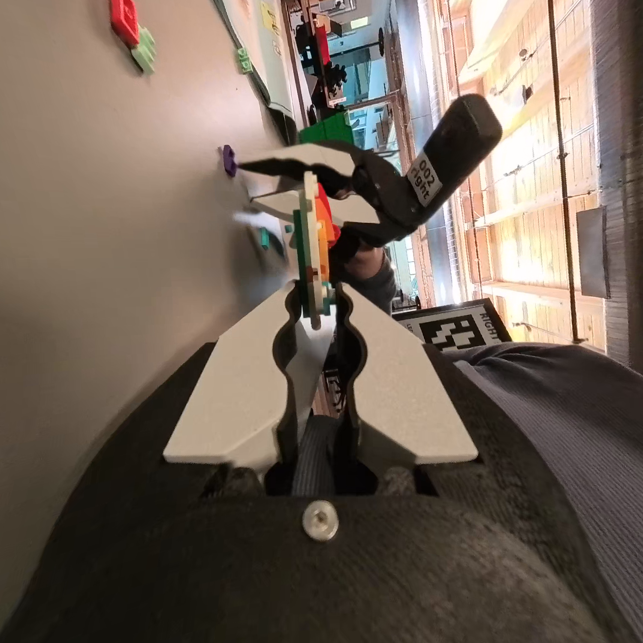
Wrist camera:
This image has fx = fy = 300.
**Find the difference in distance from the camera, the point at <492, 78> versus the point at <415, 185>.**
About 453.1 cm.

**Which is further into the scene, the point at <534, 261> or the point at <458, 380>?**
The point at <534, 261>.

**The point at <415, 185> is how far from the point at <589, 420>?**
About 24.3 cm.

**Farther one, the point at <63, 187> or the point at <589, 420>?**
The point at <589, 420>.

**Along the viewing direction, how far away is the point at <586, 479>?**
About 19.5 cm.

